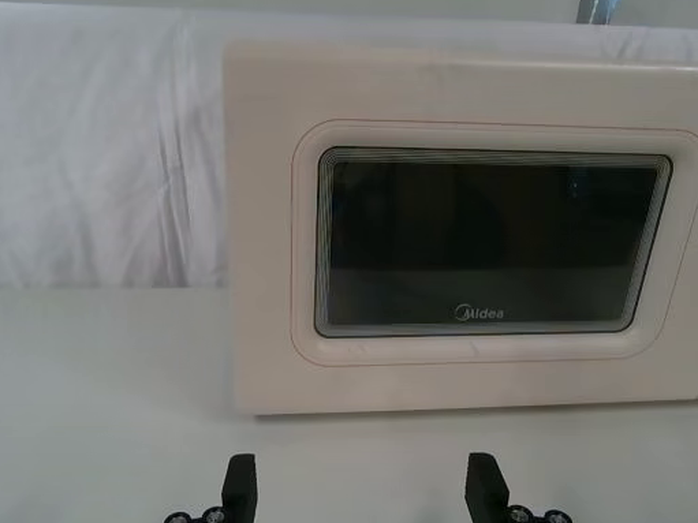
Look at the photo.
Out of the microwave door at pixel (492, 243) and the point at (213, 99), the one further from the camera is the point at (213, 99).
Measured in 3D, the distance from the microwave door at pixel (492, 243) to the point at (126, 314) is 385 millimeters.
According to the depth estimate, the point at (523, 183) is 344 millimeters from the camera.
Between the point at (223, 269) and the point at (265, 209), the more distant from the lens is the point at (223, 269).
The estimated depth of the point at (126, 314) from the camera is 553 millimeters.
